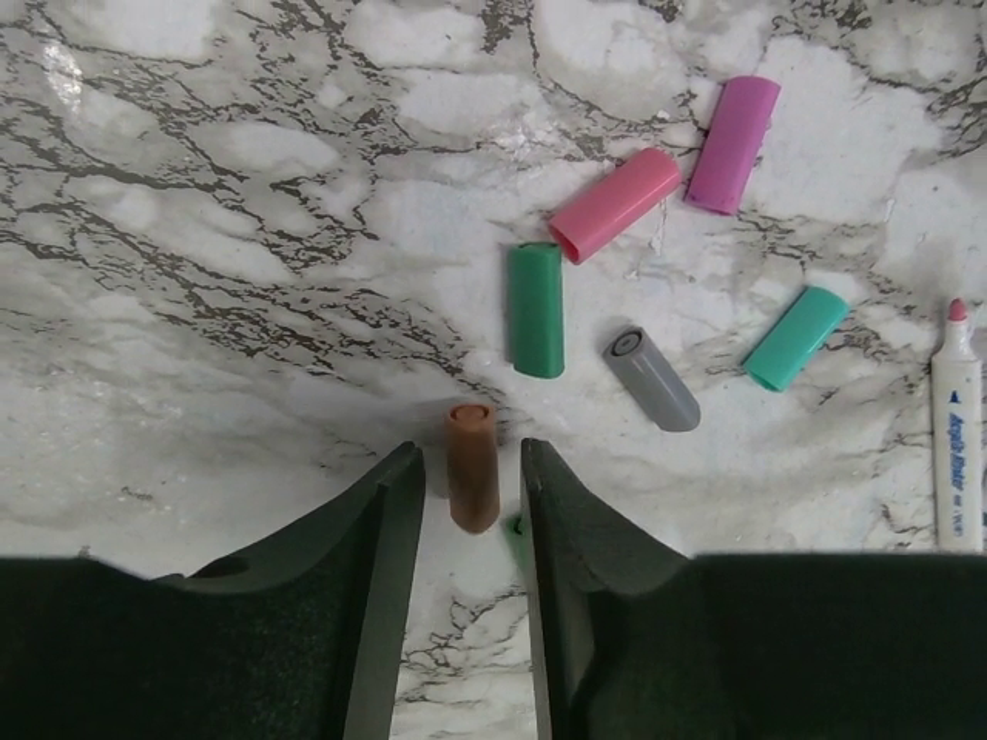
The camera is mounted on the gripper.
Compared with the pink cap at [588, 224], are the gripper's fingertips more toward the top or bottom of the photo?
bottom
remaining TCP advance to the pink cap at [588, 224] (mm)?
about 32 millimetres
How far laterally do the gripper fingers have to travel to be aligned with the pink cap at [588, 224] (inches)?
1 inch to the right
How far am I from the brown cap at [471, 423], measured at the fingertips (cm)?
about 1 centimetre
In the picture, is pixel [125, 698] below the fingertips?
yes
